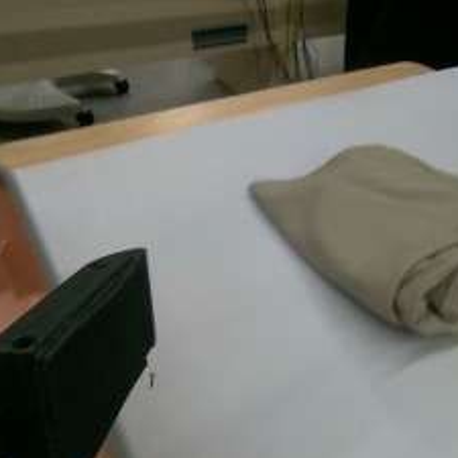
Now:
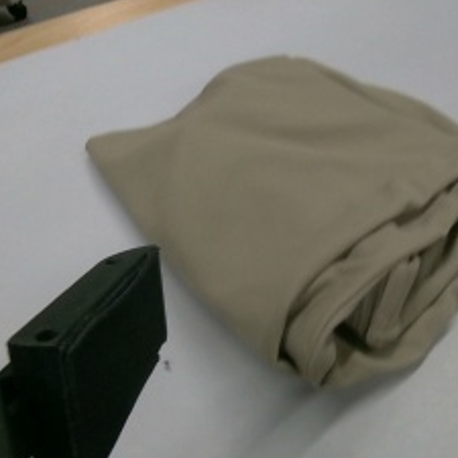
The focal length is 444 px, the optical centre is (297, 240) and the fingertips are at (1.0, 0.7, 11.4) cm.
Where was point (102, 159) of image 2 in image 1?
[263, 196]
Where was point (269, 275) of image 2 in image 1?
[386, 264]
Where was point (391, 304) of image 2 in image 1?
out of view
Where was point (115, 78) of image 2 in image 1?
[260, 147]
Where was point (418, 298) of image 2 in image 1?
out of view
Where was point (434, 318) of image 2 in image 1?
out of view
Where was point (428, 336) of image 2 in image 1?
out of view
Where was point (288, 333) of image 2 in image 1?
[398, 293]
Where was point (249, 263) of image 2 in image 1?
[372, 258]
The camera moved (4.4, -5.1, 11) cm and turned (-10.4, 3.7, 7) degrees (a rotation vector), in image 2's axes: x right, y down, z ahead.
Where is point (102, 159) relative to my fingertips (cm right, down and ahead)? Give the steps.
Same point in image 1: (263, 196)
Lens distortion: small
With the camera's turn undone = (263, 196) rotated by (10.4, -3.7, -7) degrees = (222, 118)
Shift in x = 222 - 102 = 120 px
Pixels from centre = 222 - 297 = -75 px
Depth = (focal length × move right - pixels from centre × move ahead) / shift = (444 × 4.4 - (-75) × 11) / 120 = (1953.6 - (-825)) / 120 = 2778.6 / 120 = 23.2 cm
Right of the camera = (x - centre x) × depth / focal length = (102 - 297) × 23.2 / 444 = -10.2 cm
Down from the camera = (y - centre y) × depth / focal length = (159 - 240) × 23.2 / 444 = -4.2 cm
From the fingertips = (right, down, depth) - fingertips = (-10.2, -4.2, 23.2) - (1.0, 0.7, 11.4) = (-11.2, -4.9, 11.8) cm
Is that point where the fingertips would close? no
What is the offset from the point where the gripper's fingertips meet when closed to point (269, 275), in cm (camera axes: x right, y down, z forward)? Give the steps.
Same point in image 1: (386, 264)
Lens distortion: small
With the camera's turn undone = (386, 264) rotated by (10.4, -3.7, -7) degrees = (354, 174)
Shift in y = 174 - 275 = -101 px
Pixels from centre = 174 - 240 = -66 px
Depth = (focal length × move down - pixels from centre × move ahead) / shift = (444 × (-5.1) - (-66) × 11) / (-101) = (-2264.4 - (-726)) / (-101) = -1538.4 / (-101) = 15.2 cm
Right of the camera = (x - centre x) × depth / focal length = (269 - 297) × 15.2 / 444 = -1.0 cm
Down from the camera = (y - centre y) × depth / focal length = (275 - 240) × 15.2 / 444 = 1.2 cm
From the fingertips = (right, down, depth) - fingertips = (-1.0, 1.2, 15.2) - (1.0, 0.7, 11.4) = (-2.0, 0.5, 3.8) cm
Is that point where the fingertips would close? no
